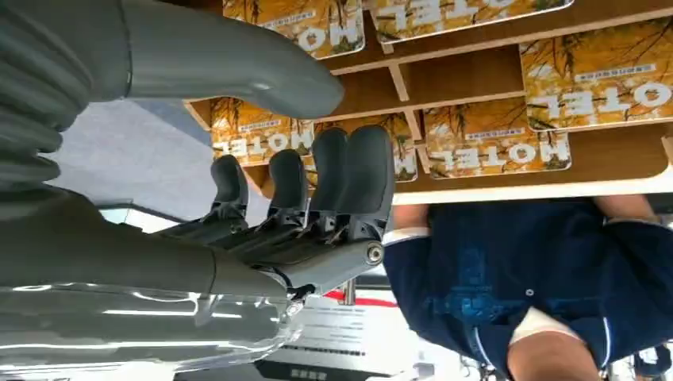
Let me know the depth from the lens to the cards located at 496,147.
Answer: The depth of the cards located at 496,147 is 162 mm.
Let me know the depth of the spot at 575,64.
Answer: The depth of the spot at 575,64 is 137 mm.
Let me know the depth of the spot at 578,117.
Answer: The depth of the spot at 578,117 is 136 mm.
